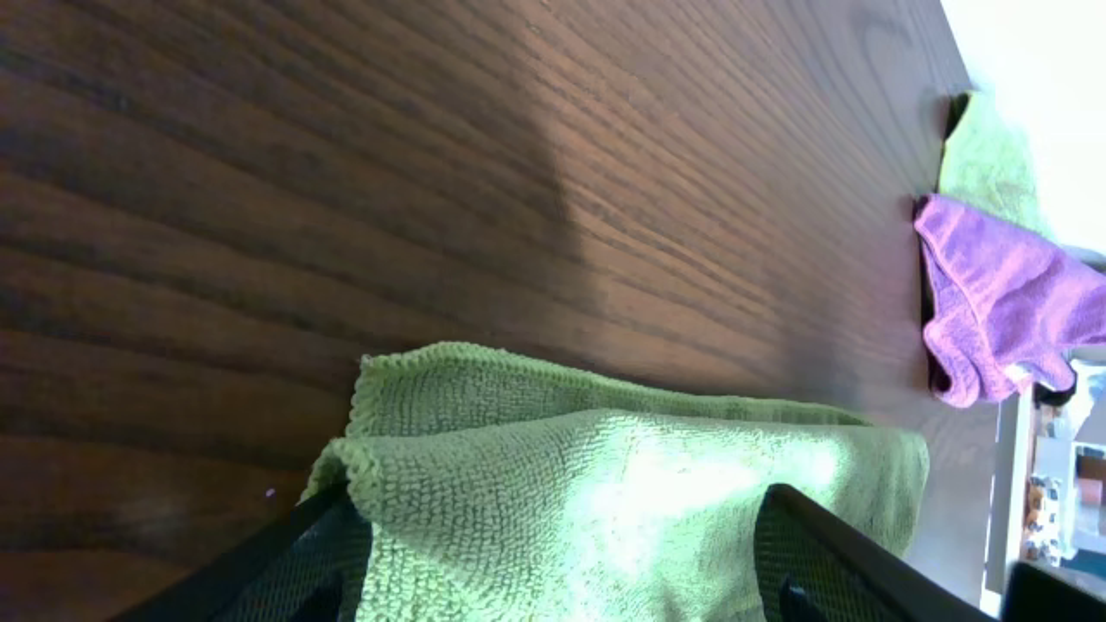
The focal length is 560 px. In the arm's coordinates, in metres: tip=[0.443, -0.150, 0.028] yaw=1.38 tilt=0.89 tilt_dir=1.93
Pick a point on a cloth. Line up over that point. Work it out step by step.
Cloth: at (559, 484)
Where the gripper would land: (494, 488)
Gap right in the image ~ 0.019 m
Gap up in the image ~ -0.004 m
Image right, in the arm's axes = (cos(yaw), sin(yaw)) = (cos(1.38), sin(1.38)) = (0.190, 0.982)
Image up, in the arm's axes = (-sin(yaw), cos(yaw)) = (-0.982, 0.190)
Move = gap right * image right + gap up * image up = 0.019 * (0.190, 0.982) + (-0.004) * (-0.982, 0.190) = (0.008, 0.018) m
Goal = tip + move = (0.443, -0.150) + (0.008, 0.018) = (0.451, -0.132) m
Distance to move = sqrt(0.008**2 + 0.018**2) = 0.01970 m
Lined up before the move (within 0.02 m)? 0.01970 < 0.02, so yes
